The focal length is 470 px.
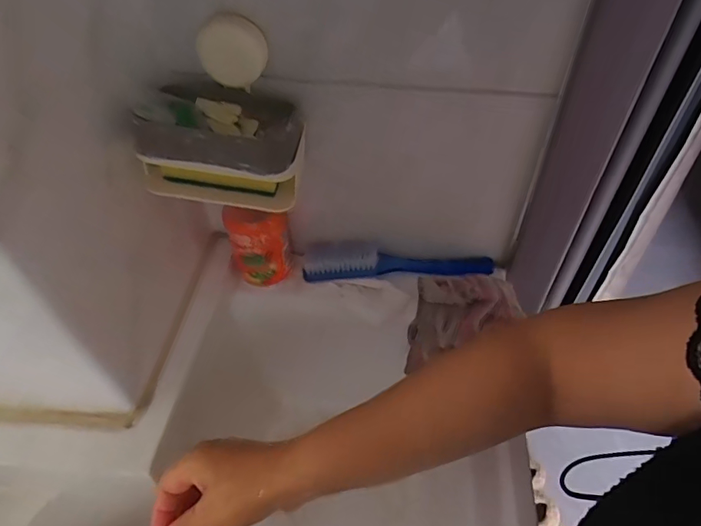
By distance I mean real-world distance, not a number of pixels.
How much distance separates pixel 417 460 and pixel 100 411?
0.967 feet

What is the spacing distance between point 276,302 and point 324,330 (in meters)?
0.075

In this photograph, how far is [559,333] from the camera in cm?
32.2

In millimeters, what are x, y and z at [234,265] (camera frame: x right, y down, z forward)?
(-133, 3, 563)

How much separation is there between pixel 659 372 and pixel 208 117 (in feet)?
1.319

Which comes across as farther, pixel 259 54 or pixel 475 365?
pixel 259 54

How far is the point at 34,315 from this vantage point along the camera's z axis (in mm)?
335

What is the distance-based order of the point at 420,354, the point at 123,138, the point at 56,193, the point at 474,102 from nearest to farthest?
1. the point at 56,193
2. the point at 123,138
3. the point at 474,102
4. the point at 420,354

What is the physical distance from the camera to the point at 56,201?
1.116 ft

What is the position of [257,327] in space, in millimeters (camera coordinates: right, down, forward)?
(-116, 82, 611)

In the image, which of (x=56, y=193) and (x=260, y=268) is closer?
(x=56, y=193)

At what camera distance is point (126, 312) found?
1.407 ft

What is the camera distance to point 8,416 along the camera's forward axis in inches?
17.96

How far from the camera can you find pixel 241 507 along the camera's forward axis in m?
0.333

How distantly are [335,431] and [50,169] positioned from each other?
0.260 metres

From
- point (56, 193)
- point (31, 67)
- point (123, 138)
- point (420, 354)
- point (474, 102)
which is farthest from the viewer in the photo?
point (420, 354)

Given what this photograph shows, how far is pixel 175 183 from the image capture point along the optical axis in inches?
17.38

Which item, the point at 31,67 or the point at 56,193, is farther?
the point at 56,193

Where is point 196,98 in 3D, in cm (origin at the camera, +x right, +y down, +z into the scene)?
(-13.9, -14.9, 44.4)

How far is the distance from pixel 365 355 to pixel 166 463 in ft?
0.969

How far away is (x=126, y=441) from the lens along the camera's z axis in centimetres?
43.8

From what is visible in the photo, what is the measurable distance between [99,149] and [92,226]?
2.30 inches

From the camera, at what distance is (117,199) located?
0.404m
